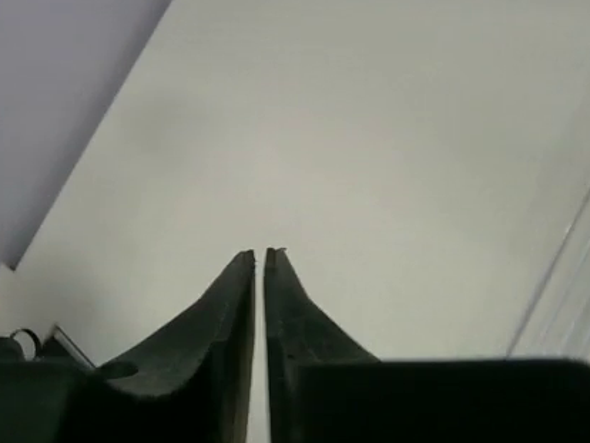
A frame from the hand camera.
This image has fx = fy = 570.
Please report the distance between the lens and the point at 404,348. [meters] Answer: 0.445 m.
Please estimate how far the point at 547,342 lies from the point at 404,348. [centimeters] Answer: 10.4 cm.
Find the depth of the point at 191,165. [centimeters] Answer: 65.1 cm.
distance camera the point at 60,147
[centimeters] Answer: 79.7 cm.
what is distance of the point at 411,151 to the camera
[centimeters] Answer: 50.5 cm.
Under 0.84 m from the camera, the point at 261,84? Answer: Yep.
